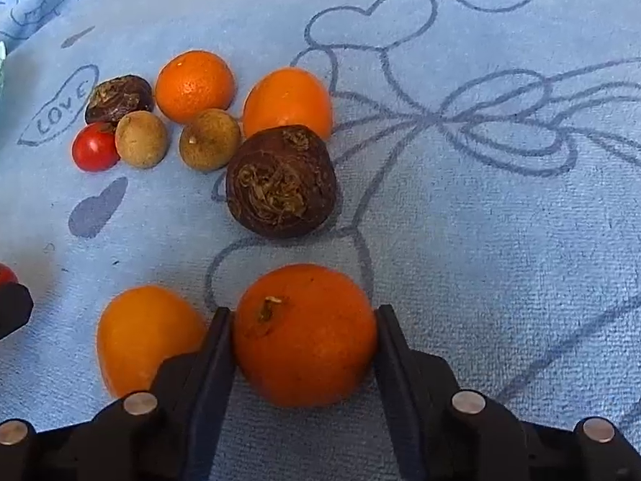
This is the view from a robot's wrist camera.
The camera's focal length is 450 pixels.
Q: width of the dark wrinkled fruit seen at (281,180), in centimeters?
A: 4
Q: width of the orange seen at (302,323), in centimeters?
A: 4
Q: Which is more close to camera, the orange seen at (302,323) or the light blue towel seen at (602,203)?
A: orange
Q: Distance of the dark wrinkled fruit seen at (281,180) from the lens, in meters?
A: 0.14
